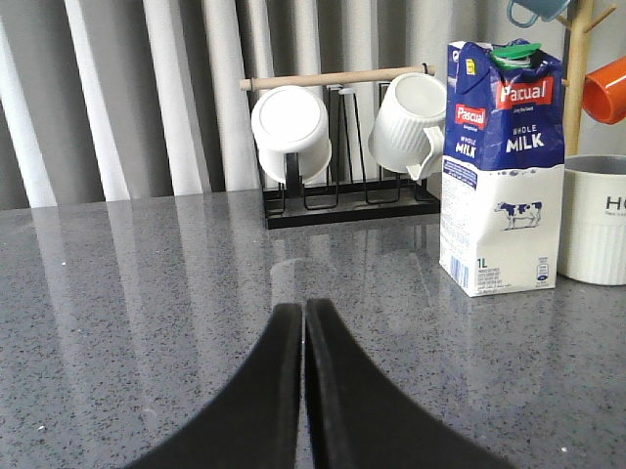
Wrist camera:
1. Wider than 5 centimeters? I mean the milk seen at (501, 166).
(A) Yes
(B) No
A
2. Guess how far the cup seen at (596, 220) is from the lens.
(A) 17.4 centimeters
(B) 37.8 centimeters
B
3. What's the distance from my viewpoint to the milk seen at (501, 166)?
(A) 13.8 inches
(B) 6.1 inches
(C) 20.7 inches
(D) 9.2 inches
A
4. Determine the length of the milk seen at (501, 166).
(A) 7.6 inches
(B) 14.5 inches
A
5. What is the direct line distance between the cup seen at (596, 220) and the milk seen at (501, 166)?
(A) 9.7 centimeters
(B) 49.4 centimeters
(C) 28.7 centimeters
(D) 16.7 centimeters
A
